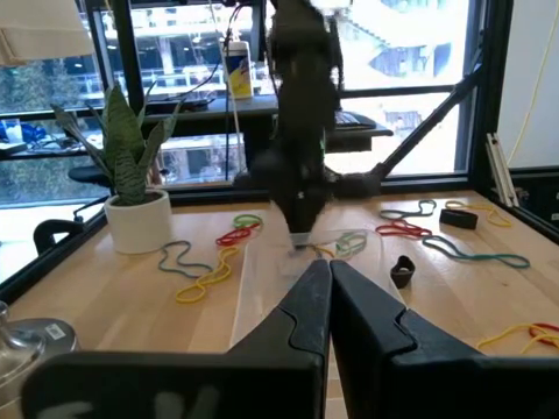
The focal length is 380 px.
Along the viewing axis, point (434,77) lies beyond point (549,194) by 159.3 cm.
In the comparison between point (150,141) and point (214,109), the closer to the camera is point (150,141).
Seen from the camera, point (496,75) lies further off than point (363,238) by about 10.2 cm.
